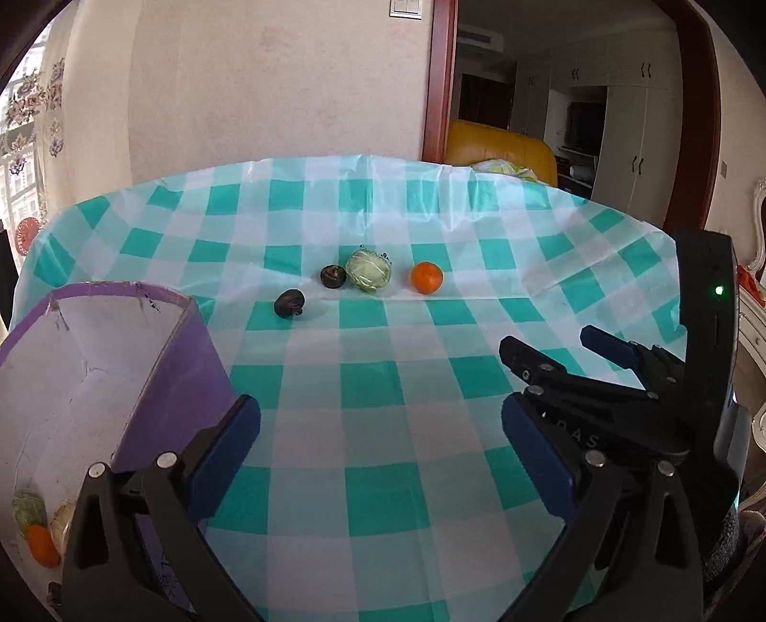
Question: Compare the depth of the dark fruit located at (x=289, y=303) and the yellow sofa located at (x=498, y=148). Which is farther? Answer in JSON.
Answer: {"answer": "yellow sofa"}

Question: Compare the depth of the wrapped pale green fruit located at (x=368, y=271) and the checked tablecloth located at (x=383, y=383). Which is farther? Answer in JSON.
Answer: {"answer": "wrapped pale green fruit"}

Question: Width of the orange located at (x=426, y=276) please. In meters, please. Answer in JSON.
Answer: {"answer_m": 0.04}

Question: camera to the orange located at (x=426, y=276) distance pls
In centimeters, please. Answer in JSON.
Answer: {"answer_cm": 39}

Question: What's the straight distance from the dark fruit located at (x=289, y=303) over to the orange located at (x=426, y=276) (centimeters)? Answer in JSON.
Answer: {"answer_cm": 18}

